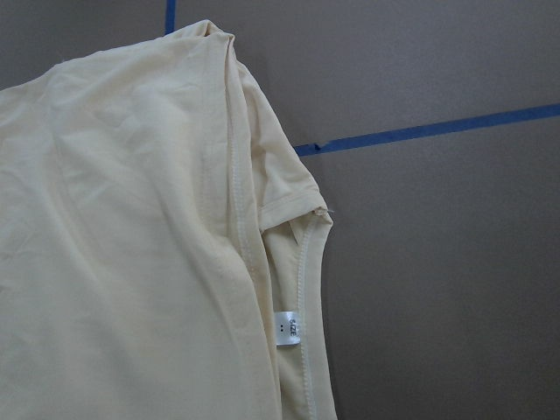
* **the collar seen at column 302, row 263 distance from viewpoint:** 28 centimeters
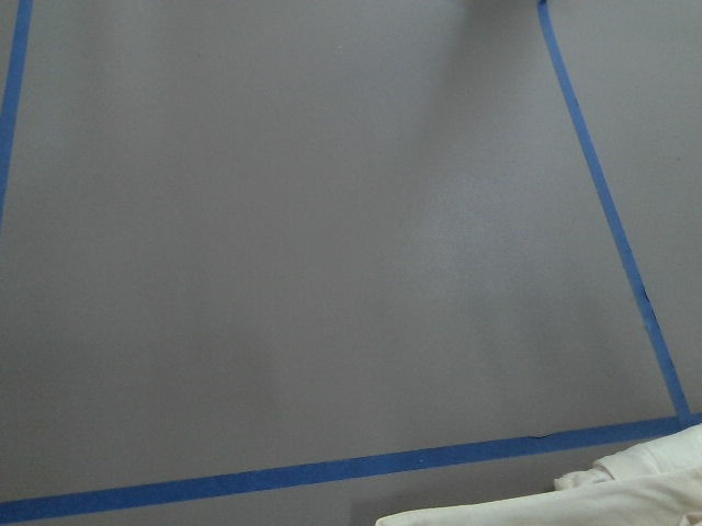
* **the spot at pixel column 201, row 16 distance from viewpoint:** 38 centimeters
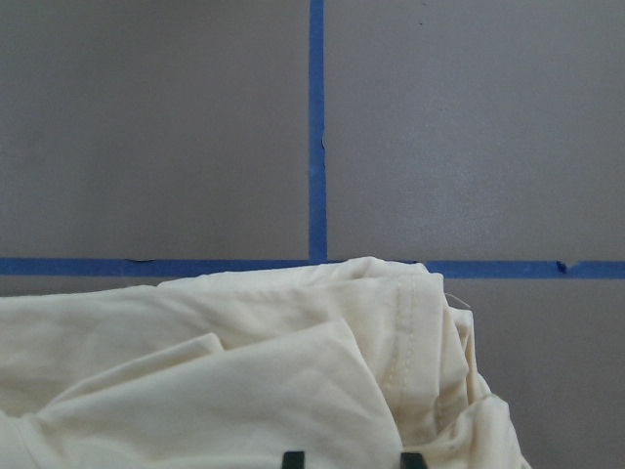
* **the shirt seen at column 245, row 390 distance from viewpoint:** 18 centimeters
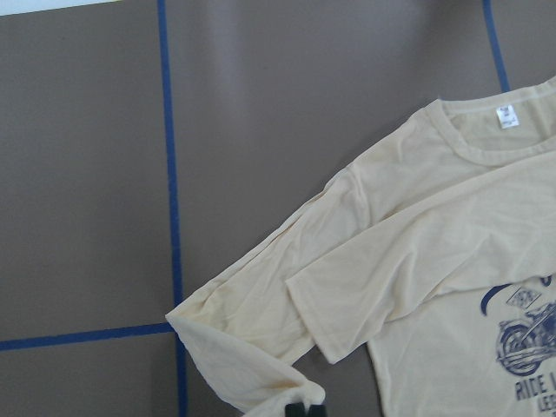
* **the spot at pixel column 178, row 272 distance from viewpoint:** 44 centimeters
